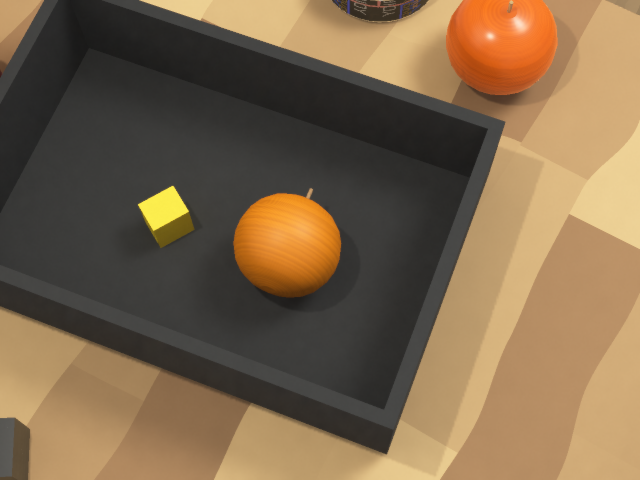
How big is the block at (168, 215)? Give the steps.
Real span: about 2.6 cm
Endpoints: (148, 226), (185, 206)
Apparent span = sqrt((185 - 148)^2 + (226 - 206)^2) = 42 px
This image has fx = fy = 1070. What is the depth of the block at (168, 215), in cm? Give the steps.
Depth = focal length * real span / apparent span = 1070 * 2.6 / 42 = 66.2 cm
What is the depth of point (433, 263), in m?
0.69
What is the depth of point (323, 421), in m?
0.63
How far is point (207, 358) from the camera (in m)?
0.59
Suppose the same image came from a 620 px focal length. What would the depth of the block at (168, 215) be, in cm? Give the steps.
Depth = focal length * real span / apparent span = 620 * 2.6 / 42 = 38.4 cm
